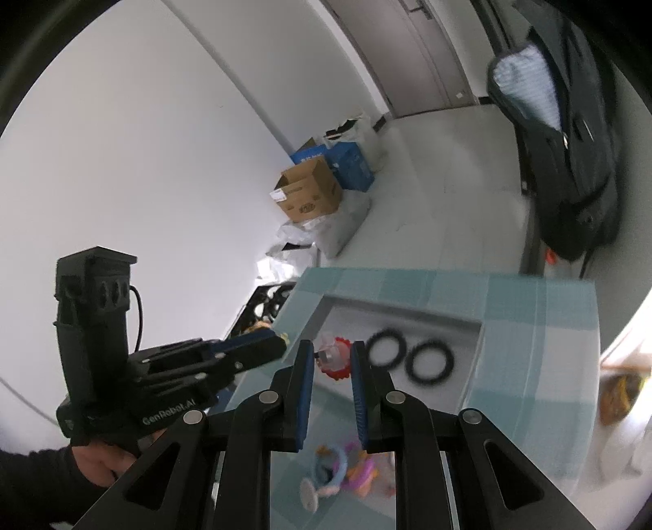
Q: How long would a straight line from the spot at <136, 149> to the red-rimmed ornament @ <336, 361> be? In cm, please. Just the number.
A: 111.4
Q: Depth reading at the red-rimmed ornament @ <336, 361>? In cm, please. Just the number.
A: 12.5
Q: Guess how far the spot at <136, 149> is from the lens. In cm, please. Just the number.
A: 66.5
